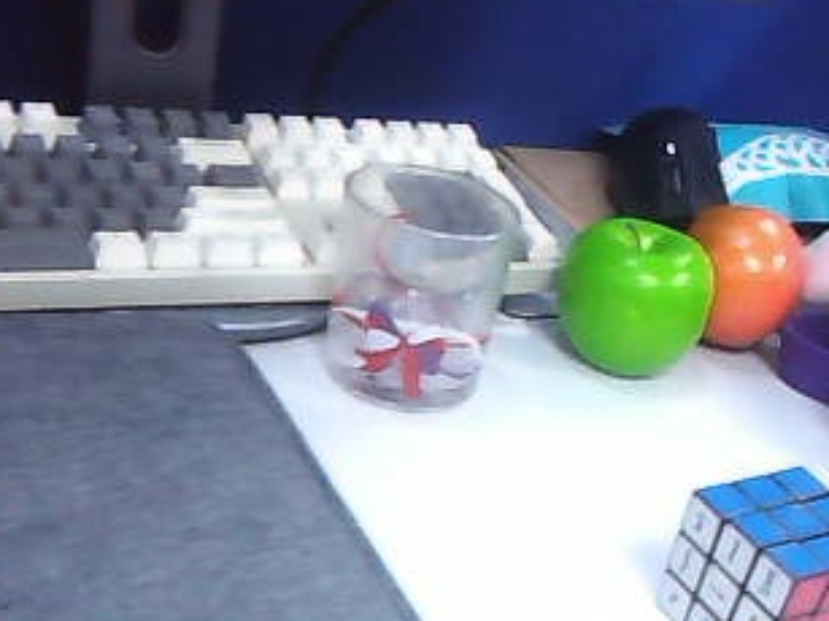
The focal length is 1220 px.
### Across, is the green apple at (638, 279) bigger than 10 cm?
no

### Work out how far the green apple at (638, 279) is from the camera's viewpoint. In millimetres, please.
It's roughly 607 mm from the lens.

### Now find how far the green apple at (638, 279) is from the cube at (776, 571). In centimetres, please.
About 22.5 cm, straight-line.

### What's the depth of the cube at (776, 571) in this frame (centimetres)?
Close to 42.9 cm.

